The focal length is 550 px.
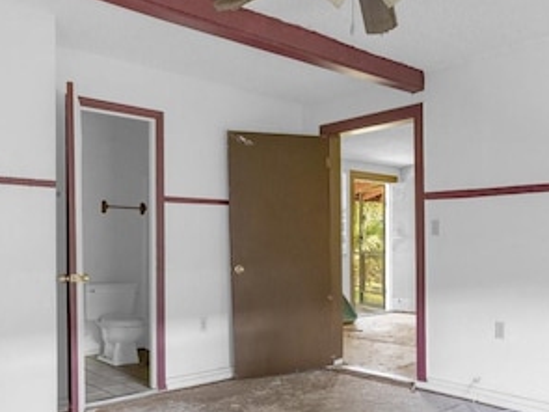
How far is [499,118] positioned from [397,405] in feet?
6.89

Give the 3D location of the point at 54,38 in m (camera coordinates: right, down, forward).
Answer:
(-1.26, -0.96, 3.37)

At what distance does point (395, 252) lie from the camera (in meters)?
8.71

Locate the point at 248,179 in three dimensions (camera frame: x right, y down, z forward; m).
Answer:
(-0.21, -0.20, 4.66)

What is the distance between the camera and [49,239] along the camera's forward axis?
323 centimetres

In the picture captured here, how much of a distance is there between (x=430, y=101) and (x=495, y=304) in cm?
159

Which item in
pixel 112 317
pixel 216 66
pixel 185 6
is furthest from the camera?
pixel 112 317

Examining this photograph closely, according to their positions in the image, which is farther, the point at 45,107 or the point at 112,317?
the point at 112,317

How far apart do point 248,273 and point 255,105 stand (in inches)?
58.0

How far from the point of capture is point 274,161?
4.76 meters

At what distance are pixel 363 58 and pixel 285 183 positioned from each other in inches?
52.8

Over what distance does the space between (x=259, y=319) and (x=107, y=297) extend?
5.48ft

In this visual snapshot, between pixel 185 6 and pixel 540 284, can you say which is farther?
pixel 540 284

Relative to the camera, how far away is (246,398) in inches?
155

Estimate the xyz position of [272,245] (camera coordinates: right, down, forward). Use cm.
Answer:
(-1, 34, 470)

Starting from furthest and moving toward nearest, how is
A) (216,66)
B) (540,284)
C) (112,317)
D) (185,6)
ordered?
(112,317)
(216,66)
(540,284)
(185,6)

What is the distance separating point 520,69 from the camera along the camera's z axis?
12.2 ft

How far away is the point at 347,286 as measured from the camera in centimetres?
822

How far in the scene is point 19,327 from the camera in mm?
3064

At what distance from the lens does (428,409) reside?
3597mm

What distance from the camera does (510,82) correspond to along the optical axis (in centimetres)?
375

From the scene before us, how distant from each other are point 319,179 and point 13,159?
256cm

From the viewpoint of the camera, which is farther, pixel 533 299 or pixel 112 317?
pixel 112 317
